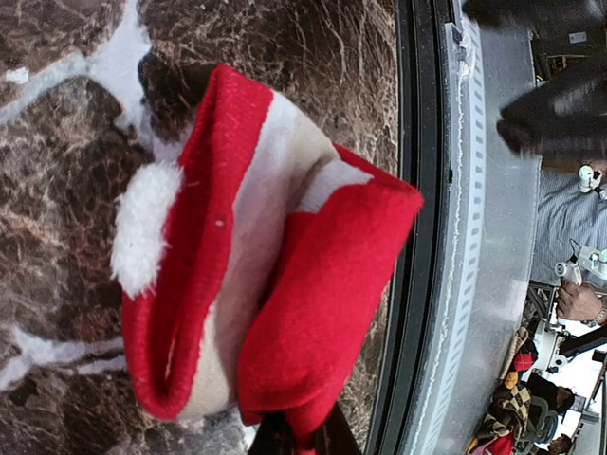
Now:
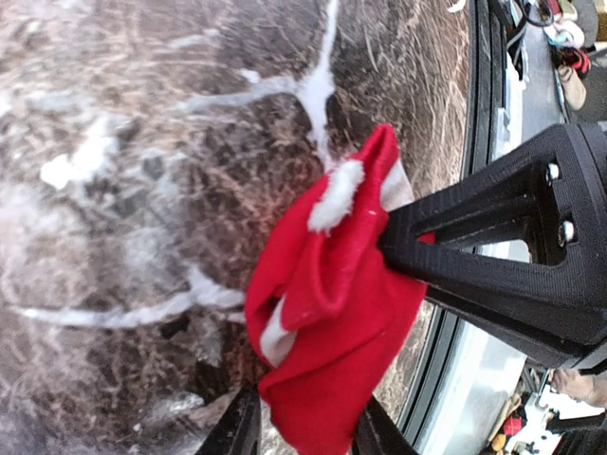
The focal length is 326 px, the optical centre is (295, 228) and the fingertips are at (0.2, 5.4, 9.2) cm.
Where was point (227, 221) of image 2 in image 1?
[32, 267]
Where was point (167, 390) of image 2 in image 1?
[48, 451]
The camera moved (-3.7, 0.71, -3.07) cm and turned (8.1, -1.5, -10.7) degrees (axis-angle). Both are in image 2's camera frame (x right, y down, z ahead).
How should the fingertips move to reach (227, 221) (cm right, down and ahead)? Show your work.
Match in image 1: (32, 267)
Lens distortion: too large to triangulate
Estimated depth ≈ 8.3 cm
Right of the camera = (x - centre x) * depth / focal length = (227 - 295) * 8.3 / 326 = -1.7 cm
Down from the camera = (y - centre y) * depth / focal length = (221 - 228) * 8.3 / 326 = -0.2 cm
Offset = (right, down, depth) - fingertips = (-1.7, -0.2, 8.3) - (0.2, 5.4, 9.2) = (-1.9, -5.6, -0.9) cm
Would the fingertips close on that exact spot? no
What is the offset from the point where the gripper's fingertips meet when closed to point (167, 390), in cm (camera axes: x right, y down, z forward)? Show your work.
Match in image 1: (48, 451)
Lens distortion: too large to triangulate
Estimated depth ≈ 7.7 cm
Right of the camera ≈ -3.5 cm
Down from the camera ≈ 4.4 cm
Offset = (right, down, depth) - fingertips = (-3.5, 4.4, 7.7) - (0.2, 5.4, 9.2) = (-3.7, -1.0, -1.5) cm
Would the fingertips close on that exact spot? maybe
